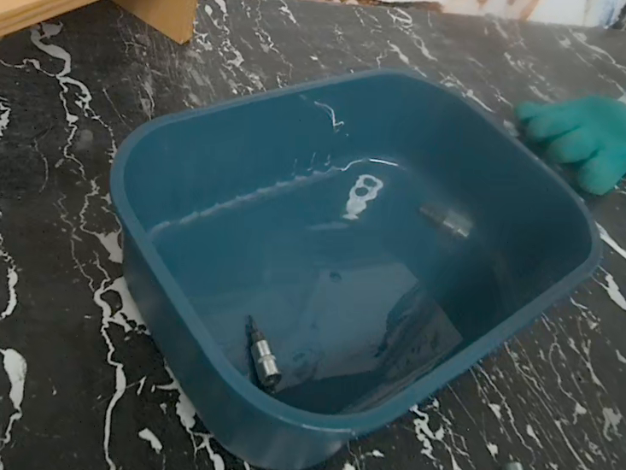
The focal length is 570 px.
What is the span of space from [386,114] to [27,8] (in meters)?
0.223

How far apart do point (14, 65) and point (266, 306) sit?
231 millimetres

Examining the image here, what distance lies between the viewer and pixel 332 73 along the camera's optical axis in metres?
0.477

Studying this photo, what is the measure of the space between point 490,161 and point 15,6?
287 millimetres

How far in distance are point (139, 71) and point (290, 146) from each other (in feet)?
0.449

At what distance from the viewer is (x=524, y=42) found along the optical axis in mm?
644

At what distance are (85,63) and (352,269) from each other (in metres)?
0.229

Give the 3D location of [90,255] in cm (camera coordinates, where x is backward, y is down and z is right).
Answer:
(-28.3, 1.0, -11.5)

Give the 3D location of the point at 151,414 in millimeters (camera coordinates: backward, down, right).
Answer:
(-244, 72, -71)

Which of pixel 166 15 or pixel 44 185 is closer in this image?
pixel 44 185

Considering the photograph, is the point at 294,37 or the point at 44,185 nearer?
the point at 44,185

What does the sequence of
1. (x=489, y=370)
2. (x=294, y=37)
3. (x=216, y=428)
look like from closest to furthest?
(x=216, y=428), (x=489, y=370), (x=294, y=37)

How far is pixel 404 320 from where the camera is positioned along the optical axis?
0.321 metres

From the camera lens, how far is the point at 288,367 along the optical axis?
277mm

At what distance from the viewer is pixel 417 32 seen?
1.895 ft

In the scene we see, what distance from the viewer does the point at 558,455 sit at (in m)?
0.302

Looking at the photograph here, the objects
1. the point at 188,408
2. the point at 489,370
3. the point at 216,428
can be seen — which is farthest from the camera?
the point at 489,370

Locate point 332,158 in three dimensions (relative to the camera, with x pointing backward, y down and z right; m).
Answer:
(-0.378, -0.048, 0.011)

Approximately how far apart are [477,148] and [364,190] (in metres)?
0.075

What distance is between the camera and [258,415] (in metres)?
0.196

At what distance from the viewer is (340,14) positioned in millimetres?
553

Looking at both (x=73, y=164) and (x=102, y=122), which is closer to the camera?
(x=73, y=164)

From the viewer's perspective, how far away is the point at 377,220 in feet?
1.201
